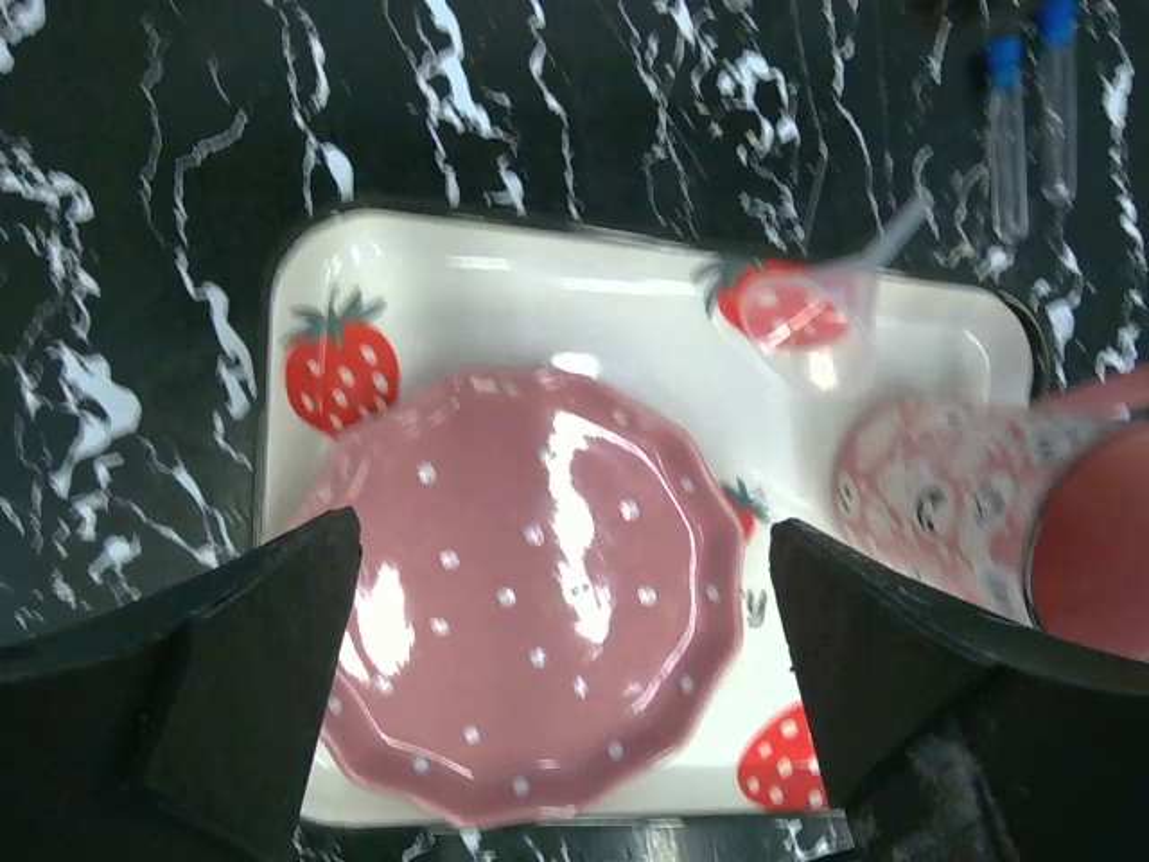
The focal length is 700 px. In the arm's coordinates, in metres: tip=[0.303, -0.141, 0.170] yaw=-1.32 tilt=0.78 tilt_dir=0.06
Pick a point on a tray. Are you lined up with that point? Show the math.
Tray: pixel (600, 304)
Spot straight below the gripper: (505, 447)
Offset right in the image ≈ 0.041 m
Offset up in the image ≈ 0.060 m
Image right, in the arm's axes = (cos(yaw), sin(yaw)) = (cos(-1.32), sin(-1.32)) = (0.248, -0.969)
Image up, in the arm's axes = (-sin(yaw), cos(yaw)) = (0.969, 0.248)
Move = offset right × image right + offset up × image up = 0.041 × (0.248, -0.969) + 0.060 × (0.969, 0.248) = (0.068, -0.025) m
Target = tip + move = (0.303, -0.141) + (0.068, -0.025) = (0.371, -0.166) m
Distance to move = √(0.068² + (-0.025)²) = 0.072 m
Lined up (within 0.02 m)? 0.072 ≥ 0.02, so no
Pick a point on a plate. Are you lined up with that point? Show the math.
Plate: pixel (544, 629)
Spot straight below the gripper: (505, 447)
Offset right in the image ≈ 0.017 m
Offset up in the image ≈ -0.081 m
Image right, in the arm's axes = (cos(yaw), sin(yaw)) = (cos(-1.32), sin(-1.32)) = (0.248, -0.969)
Image up, in the arm's axes = (-sin(yaw), cos(yaw)) = (0.969, 0.248)
Move = offset right × image right + offset up × image up = 0.017 × (0.248, -0.969) + (-0.081) × (0.969, 0.248) = (-0.074, -0.037) m
Target = tip + move = (0.303, -0.141) + (-0.074, -0.037) = (0.229, -0.178) m
Distance to move = √((-0.074)² + (-0.037)²) = 0.083 m
Lined up (within 0.02 m)? 0.083 ≥ 0.02, so no
